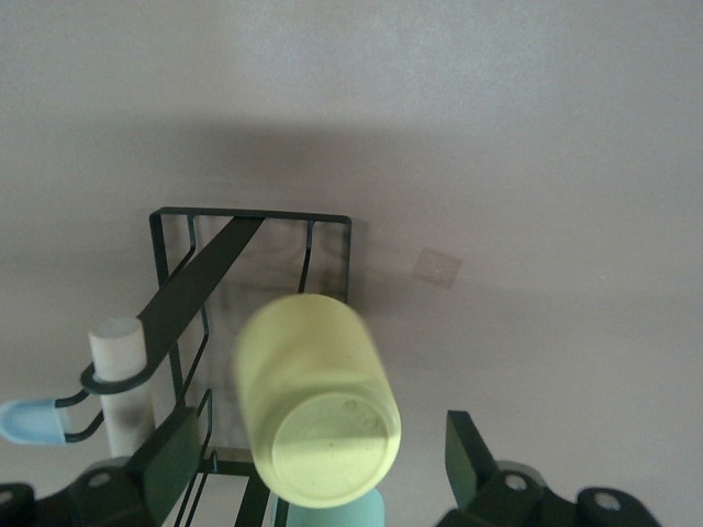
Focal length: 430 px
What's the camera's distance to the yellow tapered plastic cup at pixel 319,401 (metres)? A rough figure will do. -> About 0.16 m
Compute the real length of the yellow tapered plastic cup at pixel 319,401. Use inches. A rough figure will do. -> About 4 in
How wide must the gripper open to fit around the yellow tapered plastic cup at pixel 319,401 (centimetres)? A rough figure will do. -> About 6 cm
